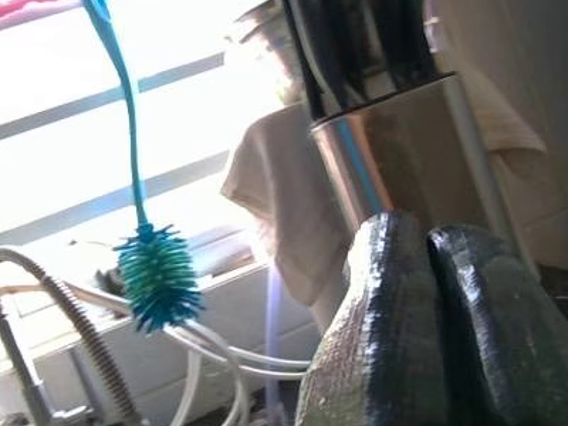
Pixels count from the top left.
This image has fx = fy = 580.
[request] dist the spot at (6, 50) to the spot at (181, 298)?
a. 92.8 cm b. 43.9 cm c. 415.1 cm d. 196.3 cm
[reply] b. 43.9 cm
[request] How far off is the spot at (362, 377) from whoever took this picture?
a. 11.3 cm b. 5.9 cm c. 21.9 cm d. 3.0 cm
[reply] b. 5.9 cm
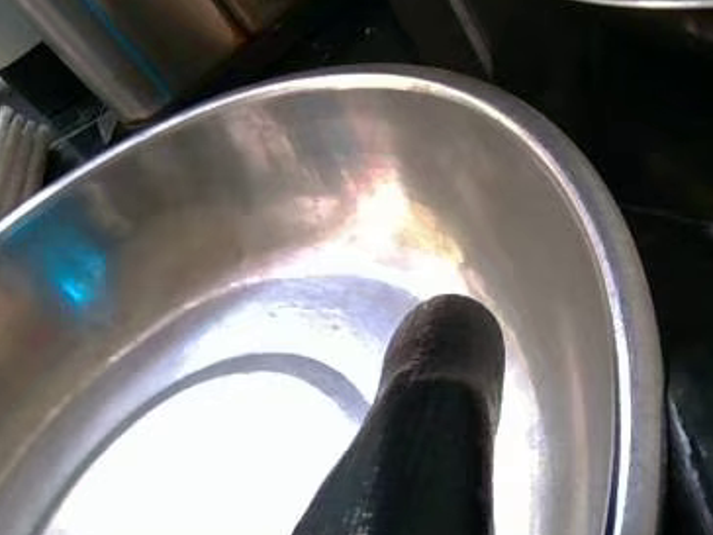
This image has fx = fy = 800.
[request] dist the spot at (627, 104) to the spot at (590, 322)?
a. 31.2 cm b. 16.6 cm c. 58.9 cm d. 8.8 cm
[reply] d. 8.8 cm
[request] How far off is the spot at (161, 389) from whoever took this picture?
a. 10.1 cm b. 18.8 cm
[reply] b. 18.8 cm
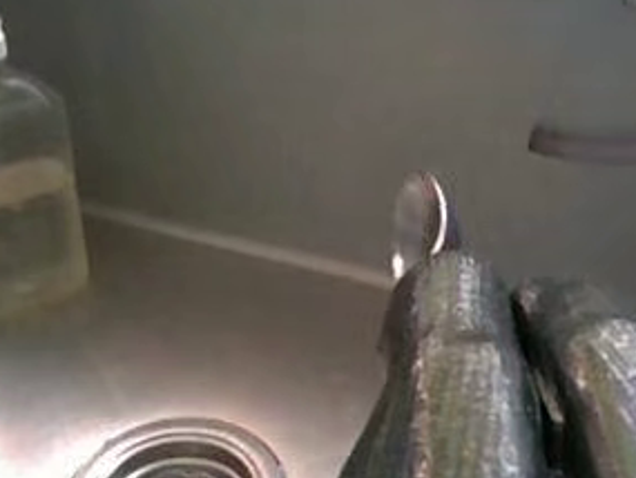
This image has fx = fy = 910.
[request] dist the spot at (201, 74) to the spot at (413, 385)?
a. 85.5 cm b. 50.8 cm
[reply] b. 50.8 cm
[request] How far off is the spot at (61, 289) from whoever took this picture?
a. 25.8 cm b. 55.8 cm
[reply] b. 55.8 cm
